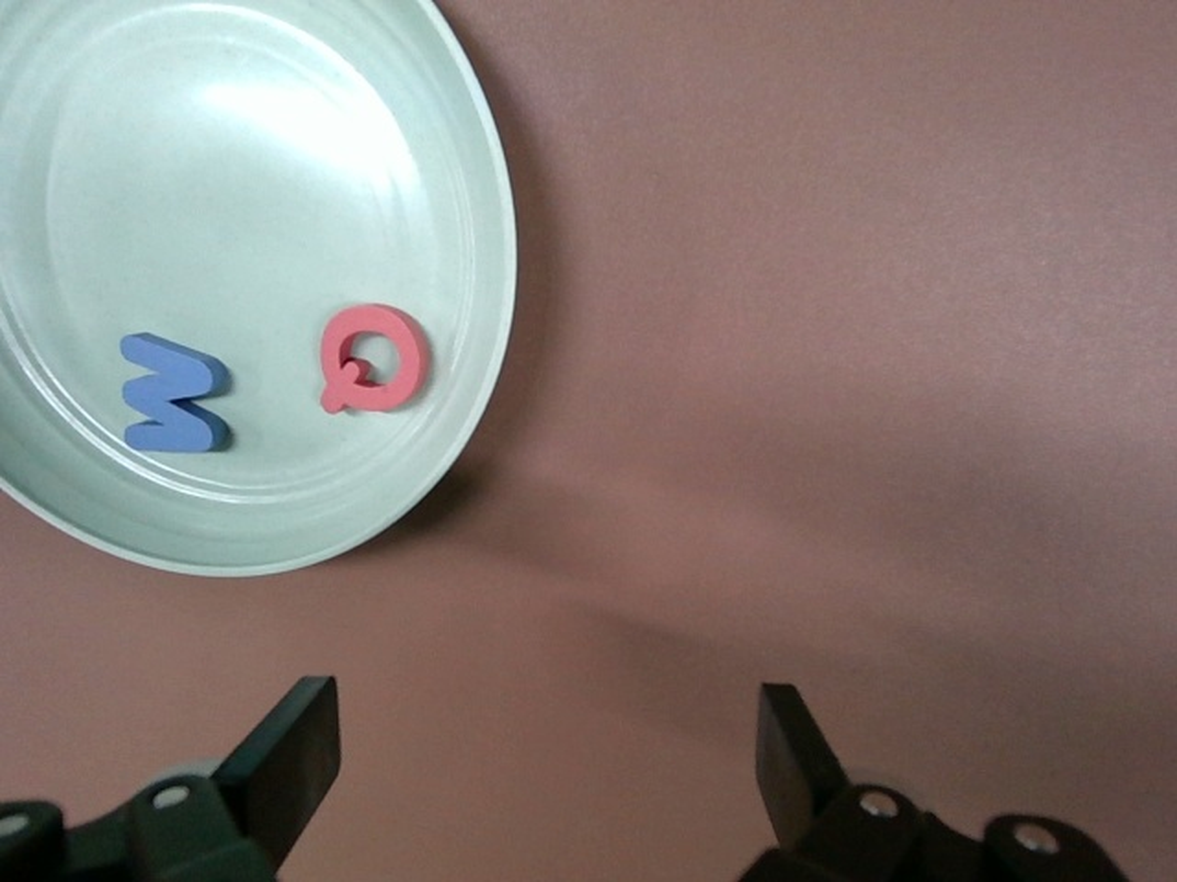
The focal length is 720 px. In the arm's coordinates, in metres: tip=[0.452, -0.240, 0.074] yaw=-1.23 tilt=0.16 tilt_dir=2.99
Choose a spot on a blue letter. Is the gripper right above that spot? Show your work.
Blue letter: at (175, 394)
Spot straight below the gripper: (582, 575)
Offset right in the image ≈ -0.128 m
Offset up in the image ≈ 0.066 m
Image right, in the arm's axes = (cos(yaw), sin(yaw)) = (cos(-1.23), sin(-1.23)) = (0.334, -0.942)
Image up, in the arm's axes = (-sin(yaw), cos(yaw)) = (0.942, 0.334)
Move = offset right × image right + offset up × image up = -0.128 × (0.334, -0.942) + 0.066 × (0.942, 0.334) = (0.019, 0.143) m
Target = tip + move = (0.452, -0.240) + (0.019, 0.143) = (0.471, -0.097) m
Distance to move = √(0.019² + 0.143²) = 0.144 m
Lined up (within 0.02 m)? 0.144 ≥ 0.02, so no
